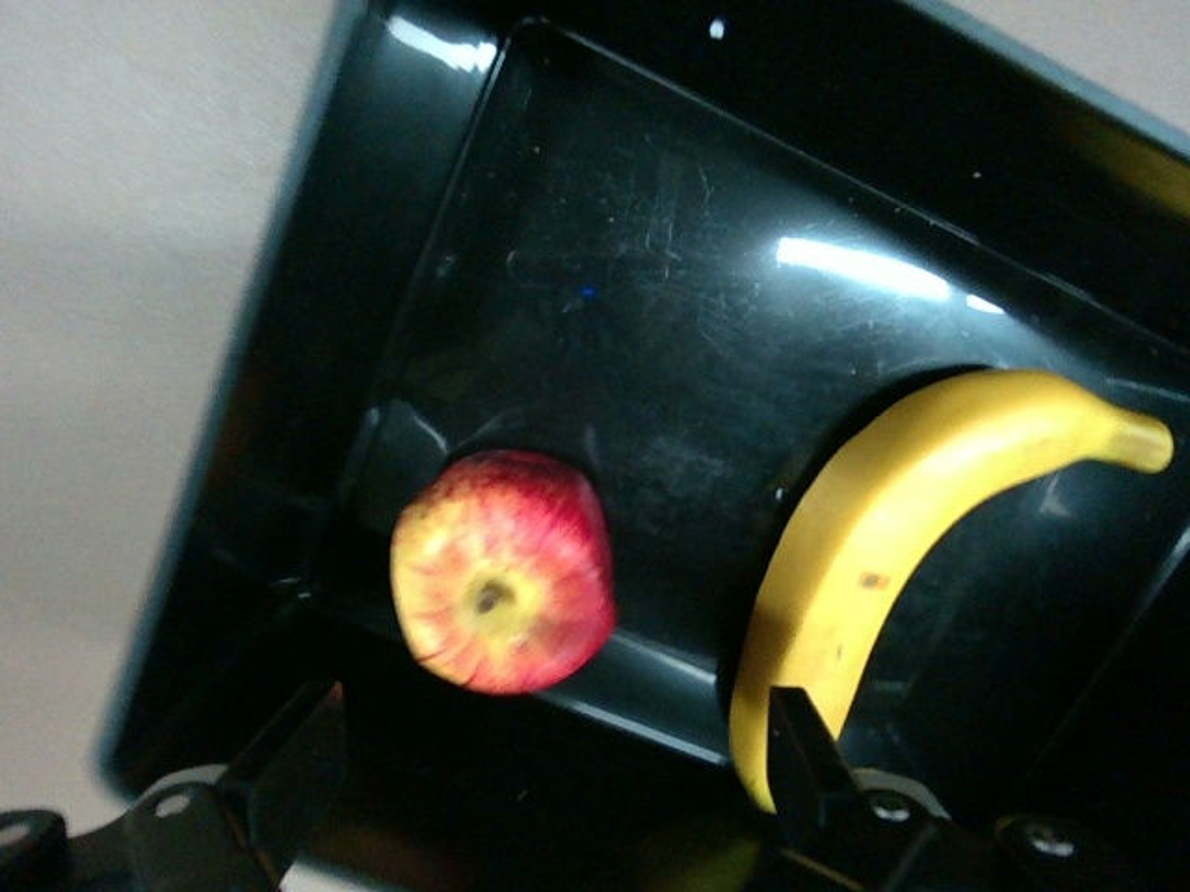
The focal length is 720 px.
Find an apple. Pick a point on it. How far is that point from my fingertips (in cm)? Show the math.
Where the fingertips would meet: at (555, 726), depth ≈ 16.4 cm
Apple: at (504, 571), depth ≈ 20.2 cm
Forward = object depth - fingertip depth = 20.2 - 16.4 = 3.8 cm
Right of the fingertips ≈ -1.7 cm
Down from the fingertips ≈ -2.9 cm
Distance = sqrt(forward^2 + right^2 + down^2) = sqrt(3.8^2 + (-1.7)^2 + (-2.9)^2) = 5.1 cm
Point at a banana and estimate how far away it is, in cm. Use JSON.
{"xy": [893, 539], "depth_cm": 22.7}
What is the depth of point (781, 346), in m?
0.250
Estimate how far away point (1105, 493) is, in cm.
26.5
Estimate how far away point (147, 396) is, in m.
0.256
